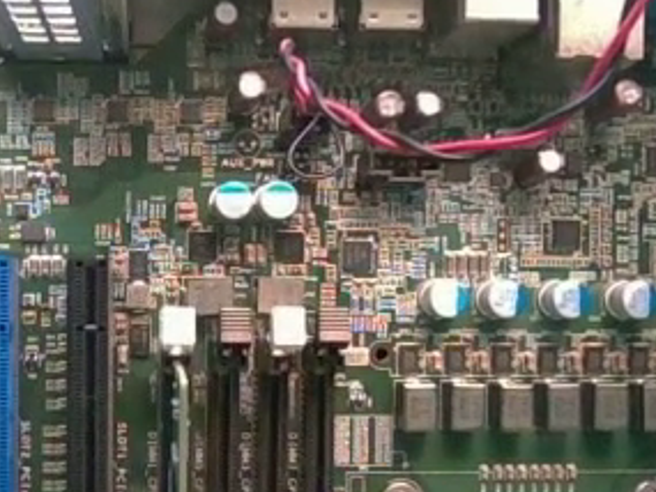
1. How far apart are the point at (597, 175) and the point at (431, 70) in real space, point to point?
My estimate is 0.044 m.
2. What's the distance from my viewpoint to the point at (171, 394)?
Estimated at 0.185 m.
3. Which is closest to the camera between the point at (431, 70) and the point at (8, 263)?
The point at (8, 263) is closer.
